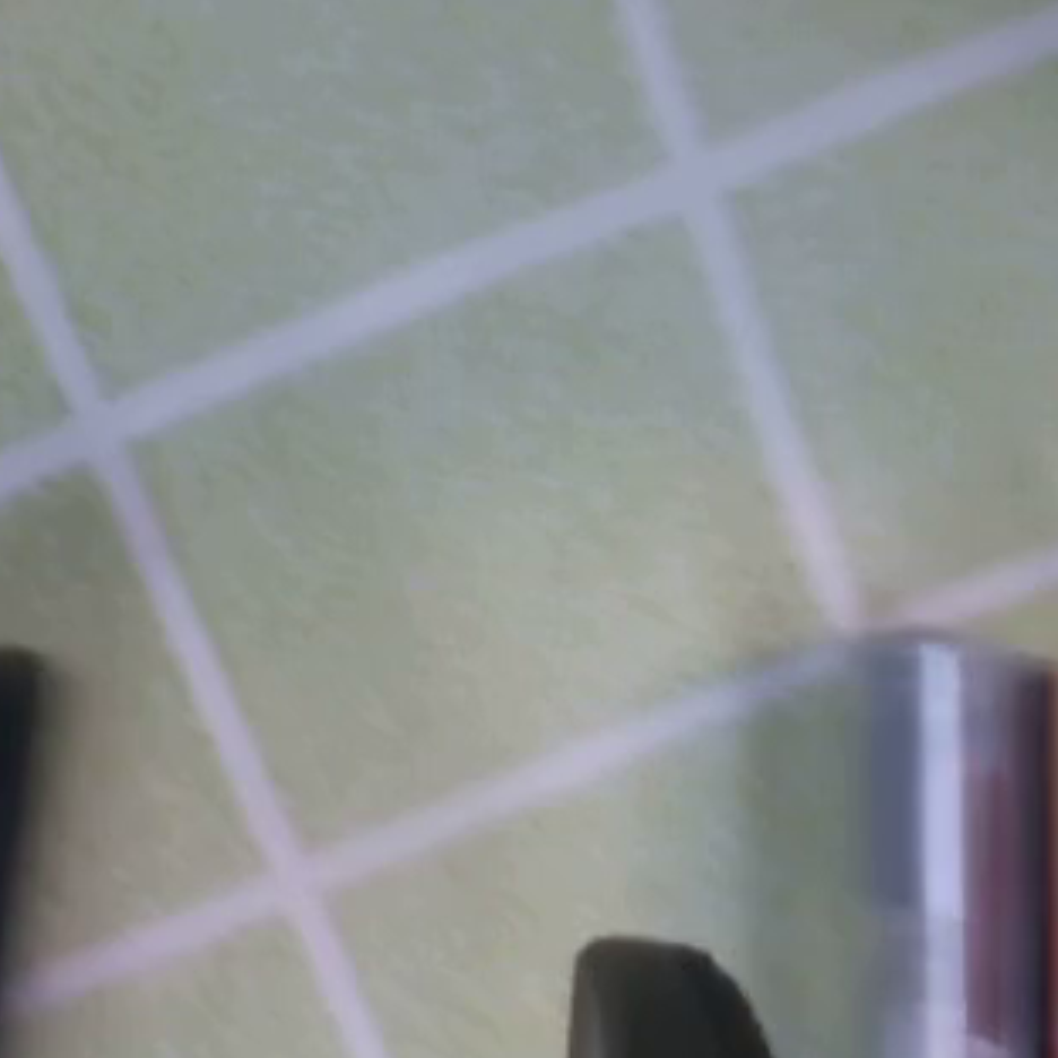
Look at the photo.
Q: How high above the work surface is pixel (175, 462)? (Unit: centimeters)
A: roughly 0.0 cm
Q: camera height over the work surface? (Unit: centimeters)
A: roughly 15.9 cm
